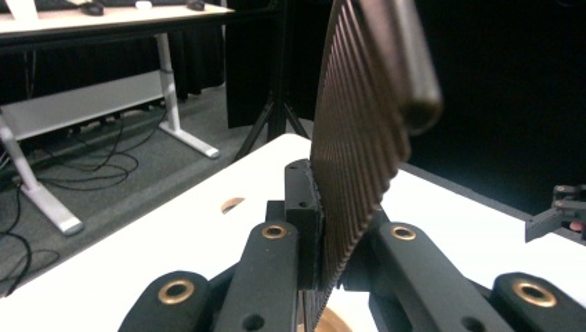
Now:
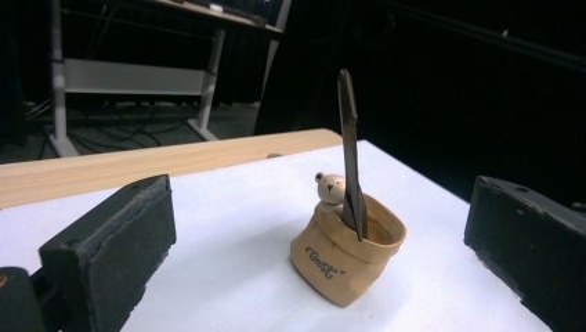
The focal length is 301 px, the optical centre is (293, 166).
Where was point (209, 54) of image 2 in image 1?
[157, 52]
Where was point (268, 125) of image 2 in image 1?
[241, 110]
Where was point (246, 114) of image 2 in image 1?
[219, 97]
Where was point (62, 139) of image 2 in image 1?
[35, 187]
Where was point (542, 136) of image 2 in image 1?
[524, 59]
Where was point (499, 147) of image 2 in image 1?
[481, 81]
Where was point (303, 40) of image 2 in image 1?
[249, 15]
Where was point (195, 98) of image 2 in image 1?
[159, 100]
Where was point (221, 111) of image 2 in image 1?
[192, 102]
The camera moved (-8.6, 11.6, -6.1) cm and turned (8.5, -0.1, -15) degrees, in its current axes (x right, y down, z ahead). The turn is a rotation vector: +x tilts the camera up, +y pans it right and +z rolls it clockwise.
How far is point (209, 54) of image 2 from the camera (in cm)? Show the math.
In image 1: (157, 52)
Lens distortion: small
With the camera's turn undone = (157, 52) rotated by (-8.5, 0.1, 15) degrees = (191, 71)
Parallax in x = 191 - 209 = -18 px
Pixels from centre = 191 - 293 = -102 px
Depth = (focal length * move right - pixels from centre * move ahead) / parallax = (301 * (-8.6) - (-102) * (-6.1)) / (-18) = (-2588.6 - 622.2) / (-18) = -3210.8 / (-18) = 178.4 cm
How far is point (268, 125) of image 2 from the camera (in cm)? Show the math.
In image 1: (241, 110)
Lens distortion: small
With the camera's turn undone = (241, 110) rotated by (-8.5, 0.1, 15) degrees = (253, 144)
Parallax in y = 144 - 125 = 19 px
Pixels from centre = 144 - 166 = -22 px
Depth = (focal length * move down - pixels from centre * move ahead) / parallax = (301 * 11.6 - (-22) * (-6.1)) / 19 = (3491.6 - 134.2) / 19 = 3357.4 / 19 = 176.7 cm
